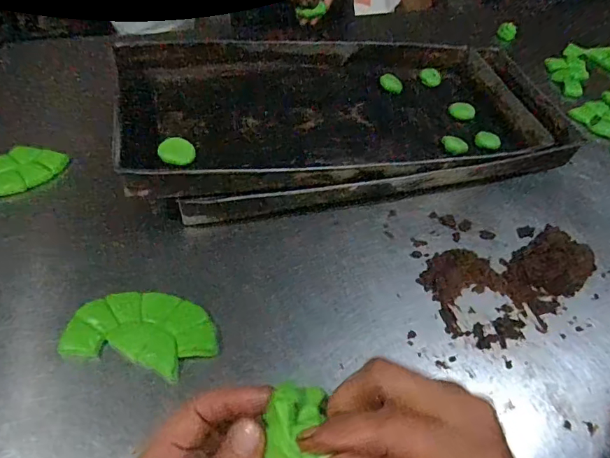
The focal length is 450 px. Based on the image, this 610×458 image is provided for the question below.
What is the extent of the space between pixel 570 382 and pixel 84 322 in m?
0.693

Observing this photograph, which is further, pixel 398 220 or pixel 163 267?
pixel 398 220

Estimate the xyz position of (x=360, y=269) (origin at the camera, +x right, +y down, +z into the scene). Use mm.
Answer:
(93, 68, 751)

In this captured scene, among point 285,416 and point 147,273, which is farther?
point 147,273

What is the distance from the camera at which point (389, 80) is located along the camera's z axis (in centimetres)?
99.3

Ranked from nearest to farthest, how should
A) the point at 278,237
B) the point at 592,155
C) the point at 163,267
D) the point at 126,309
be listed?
the point at 126,309, the point at 163,267, the point at 278,237, the point at 592,155

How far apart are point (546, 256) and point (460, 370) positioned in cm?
26.9

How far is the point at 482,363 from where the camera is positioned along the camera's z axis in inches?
25.44

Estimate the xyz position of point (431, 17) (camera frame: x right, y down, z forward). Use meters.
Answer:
(0.711, -1.182, 2.503)

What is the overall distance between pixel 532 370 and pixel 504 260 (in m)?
0.198

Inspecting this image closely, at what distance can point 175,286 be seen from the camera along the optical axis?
27.74 inches

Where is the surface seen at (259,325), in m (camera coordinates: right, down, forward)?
(-0.070, 0.147, 0.680)

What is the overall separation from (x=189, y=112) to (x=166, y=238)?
268mm

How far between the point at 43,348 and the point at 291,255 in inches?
15.26

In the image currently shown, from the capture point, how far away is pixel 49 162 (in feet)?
2.638

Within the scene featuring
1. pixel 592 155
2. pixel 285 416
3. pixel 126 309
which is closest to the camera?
pixel 285 416

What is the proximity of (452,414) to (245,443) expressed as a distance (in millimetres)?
96

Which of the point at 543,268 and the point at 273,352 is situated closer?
the point at 273,352

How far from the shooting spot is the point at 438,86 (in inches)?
41.42

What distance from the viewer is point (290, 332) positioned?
67.5 cm

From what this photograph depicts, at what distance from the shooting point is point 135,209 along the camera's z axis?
2.290 feet

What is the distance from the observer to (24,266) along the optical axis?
0.683 metres

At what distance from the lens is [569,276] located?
29.13 inches
